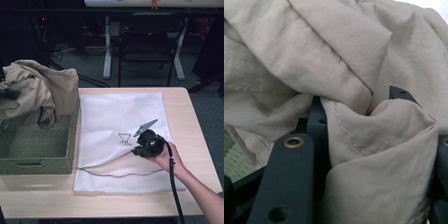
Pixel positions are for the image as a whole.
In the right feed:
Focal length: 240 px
- Need the closer of the spot at [330, 87] and the spot at [279, 121] to the camera.
- The spot at [330, 87]
- Between the spot at [316, 128] and the tan garment at [331, 56], how far is it?
- 2.9cm
- Less than 5.6cm from the camera: is that where the tan garment at [331, 56] is? Yes or no?
- No
- Not the pixel distance, the real one: how far is the spot at [330, 87] from the spot at [443, 8]?
- 53.5cm
- Find the depth of the spot at [369, 24].
- 9.2cm
- From this vantage point, how far off is the spot at [362, 127]?
- 8.0cm
- What's the distance between the spot at [362, 127] and the spot at [369, 24]?
- 4.1cm
